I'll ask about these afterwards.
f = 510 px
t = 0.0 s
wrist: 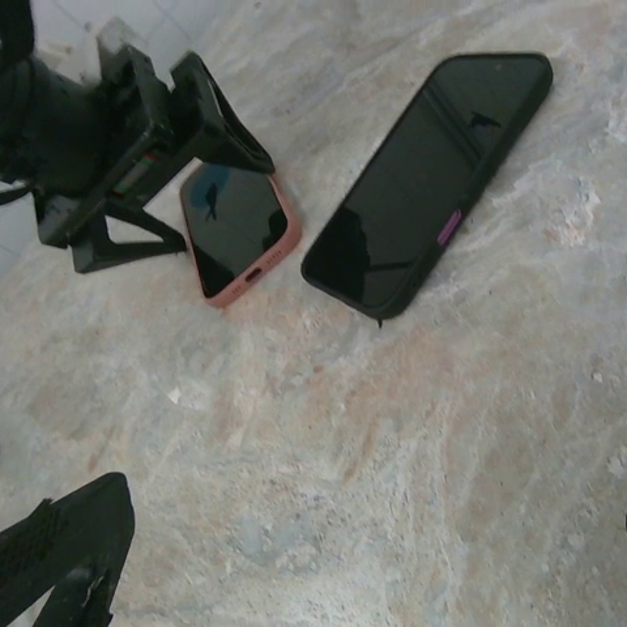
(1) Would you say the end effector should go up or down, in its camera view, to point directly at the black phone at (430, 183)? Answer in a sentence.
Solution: Nudge it up.
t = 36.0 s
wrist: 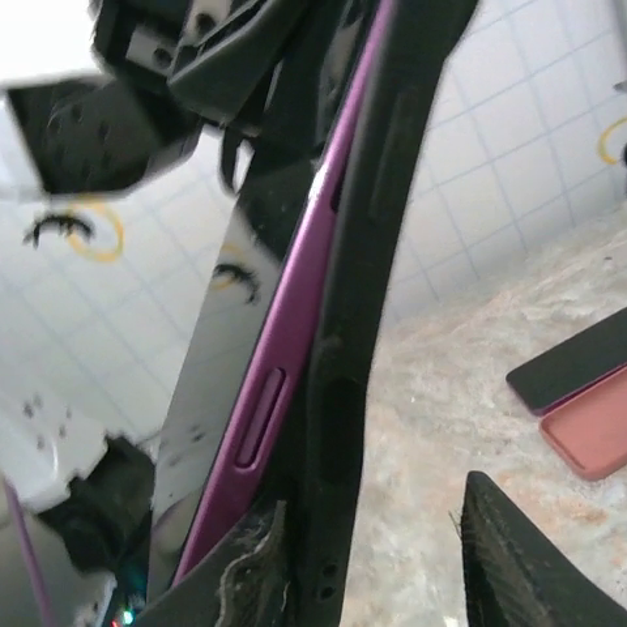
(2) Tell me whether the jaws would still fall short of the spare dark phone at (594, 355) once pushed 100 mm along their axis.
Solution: Yep
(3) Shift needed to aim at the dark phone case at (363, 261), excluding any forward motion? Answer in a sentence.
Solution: The move is 3 mm to the left and 50 mm up.
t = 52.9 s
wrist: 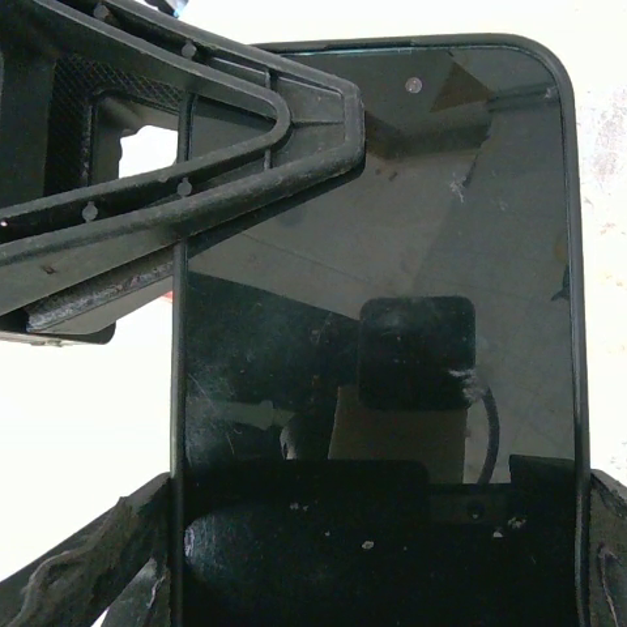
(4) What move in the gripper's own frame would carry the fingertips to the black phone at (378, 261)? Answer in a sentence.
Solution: Move the gripper 1 mm to the left, 41 mm up and 15 mm forward.
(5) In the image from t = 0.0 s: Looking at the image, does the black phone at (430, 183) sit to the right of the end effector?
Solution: Yep
